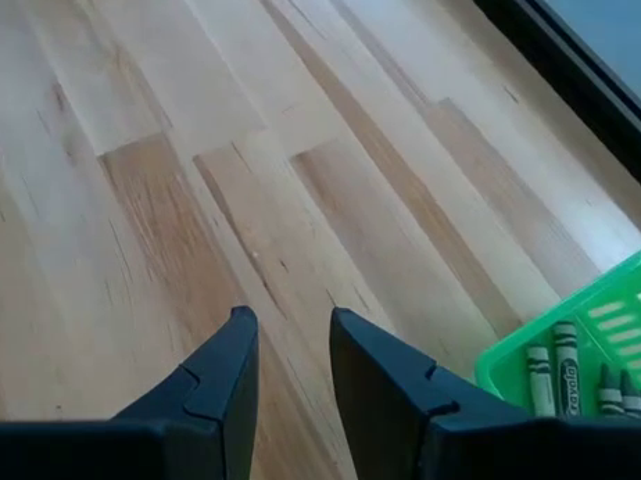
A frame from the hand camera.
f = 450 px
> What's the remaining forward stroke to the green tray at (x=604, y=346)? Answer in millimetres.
93
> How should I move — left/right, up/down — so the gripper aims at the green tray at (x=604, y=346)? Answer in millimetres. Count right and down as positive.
159, 65
